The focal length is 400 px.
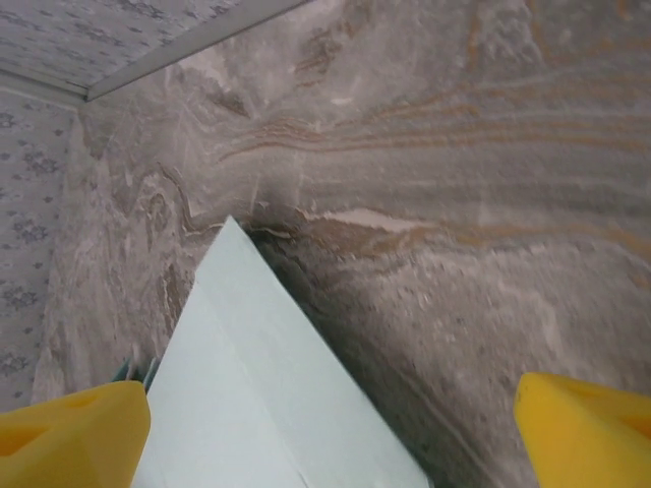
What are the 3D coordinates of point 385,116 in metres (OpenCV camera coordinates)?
(0.024, -0.053, 0.163)

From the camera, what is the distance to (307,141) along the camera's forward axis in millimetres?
197

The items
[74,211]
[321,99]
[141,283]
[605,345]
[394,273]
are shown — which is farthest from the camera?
[74,211]

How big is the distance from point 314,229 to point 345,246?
2.2 cm

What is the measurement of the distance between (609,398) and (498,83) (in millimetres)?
98

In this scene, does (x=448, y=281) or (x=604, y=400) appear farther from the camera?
(x=448, y=281)

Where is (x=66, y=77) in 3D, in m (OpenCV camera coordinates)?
(-0.404, -0.259, 0.610)

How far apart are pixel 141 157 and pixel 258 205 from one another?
213mm

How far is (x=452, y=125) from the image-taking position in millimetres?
140

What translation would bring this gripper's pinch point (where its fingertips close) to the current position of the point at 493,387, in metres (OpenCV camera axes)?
(0.050, 0.008, 0.027)

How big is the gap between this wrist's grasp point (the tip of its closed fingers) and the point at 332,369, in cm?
5.1

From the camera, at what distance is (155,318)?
12.37 inches

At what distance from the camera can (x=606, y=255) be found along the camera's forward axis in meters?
0.103

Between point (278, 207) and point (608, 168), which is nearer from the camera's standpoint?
point (608, 168)

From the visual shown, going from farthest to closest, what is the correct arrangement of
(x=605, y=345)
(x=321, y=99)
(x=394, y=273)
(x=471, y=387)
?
(x=321, y=99)
(x=394, y=273)
(x=471, y=387)
(x=605, y=345)

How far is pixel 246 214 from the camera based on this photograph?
231 mm

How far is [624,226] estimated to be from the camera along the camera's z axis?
0.101 m

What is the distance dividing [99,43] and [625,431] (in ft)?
1.779

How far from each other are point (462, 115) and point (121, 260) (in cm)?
36.0

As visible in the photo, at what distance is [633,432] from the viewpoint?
0.063 metres

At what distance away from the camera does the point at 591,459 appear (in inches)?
2.73

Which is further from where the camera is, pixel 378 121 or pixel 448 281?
pixel 378 121

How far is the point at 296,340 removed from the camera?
6.16 inches

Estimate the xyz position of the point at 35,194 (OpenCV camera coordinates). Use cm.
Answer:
(-49.2, -8.4, 66.2)

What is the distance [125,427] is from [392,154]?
0.413 feet

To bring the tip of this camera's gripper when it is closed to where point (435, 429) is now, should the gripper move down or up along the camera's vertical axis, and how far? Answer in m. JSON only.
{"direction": "down", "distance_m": 0.027}

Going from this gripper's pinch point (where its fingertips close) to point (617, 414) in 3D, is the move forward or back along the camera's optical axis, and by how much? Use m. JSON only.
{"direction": "back", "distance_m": 0.024}
